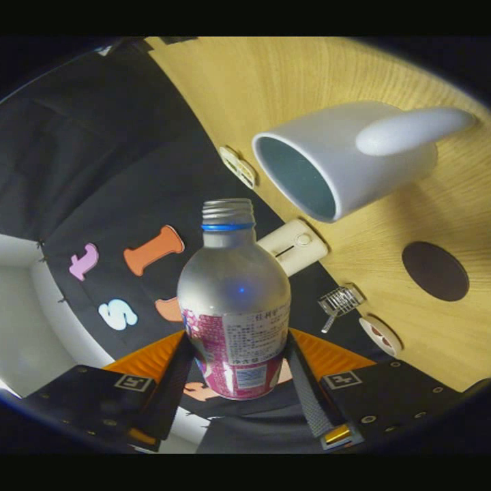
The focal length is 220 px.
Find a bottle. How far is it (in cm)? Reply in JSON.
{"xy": [232, 285], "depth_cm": 10.2}
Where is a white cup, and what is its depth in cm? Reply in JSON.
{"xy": [338, 155], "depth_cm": 8.2}
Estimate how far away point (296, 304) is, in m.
0.88
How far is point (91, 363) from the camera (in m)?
1.29
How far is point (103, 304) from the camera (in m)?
1.01
